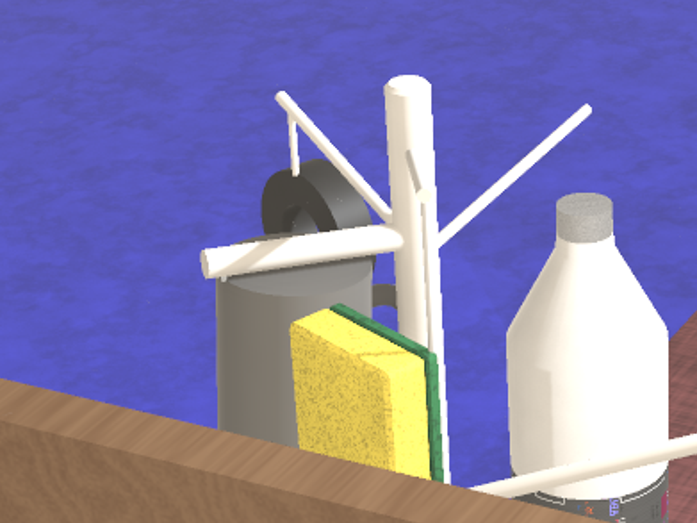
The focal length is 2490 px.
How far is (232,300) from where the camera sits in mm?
1082

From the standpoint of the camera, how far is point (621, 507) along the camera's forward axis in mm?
1350

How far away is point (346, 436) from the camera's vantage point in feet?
3.203

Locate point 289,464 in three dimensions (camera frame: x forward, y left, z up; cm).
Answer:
(66.2, 1.6, -5.4)

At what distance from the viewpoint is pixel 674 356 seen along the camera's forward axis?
1.807 meters

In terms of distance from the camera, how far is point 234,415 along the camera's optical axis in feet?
3.621

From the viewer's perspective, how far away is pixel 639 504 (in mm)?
1354

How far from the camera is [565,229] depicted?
4.300ft

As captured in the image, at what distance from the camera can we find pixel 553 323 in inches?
51.89

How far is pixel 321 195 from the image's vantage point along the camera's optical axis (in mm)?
1160
